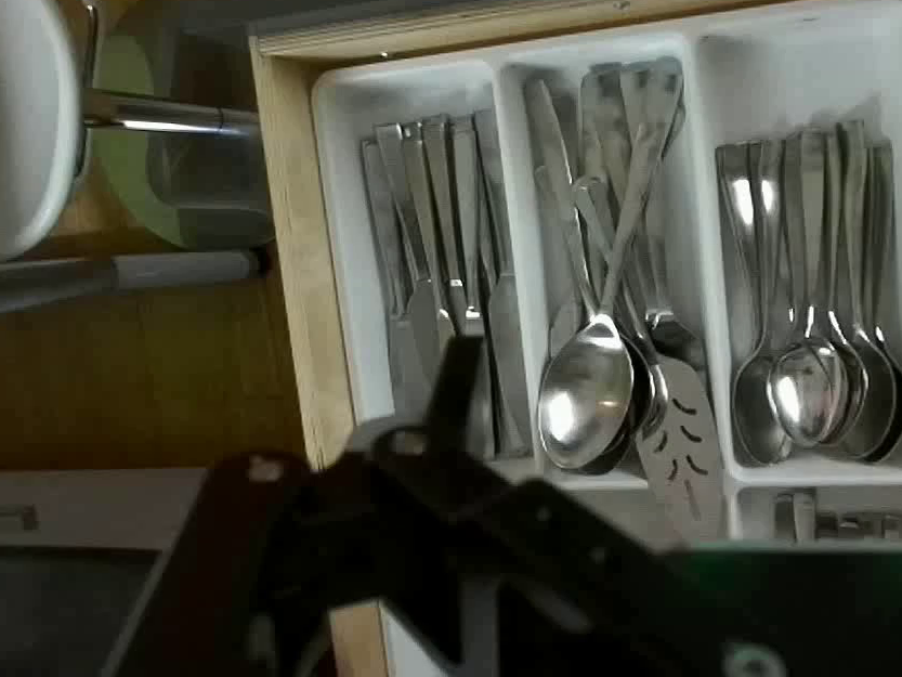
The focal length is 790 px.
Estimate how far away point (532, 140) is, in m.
0.519
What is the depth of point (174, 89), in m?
1.515
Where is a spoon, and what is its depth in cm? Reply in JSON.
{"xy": [762, 434], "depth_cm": 48.0}
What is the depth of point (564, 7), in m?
0.467
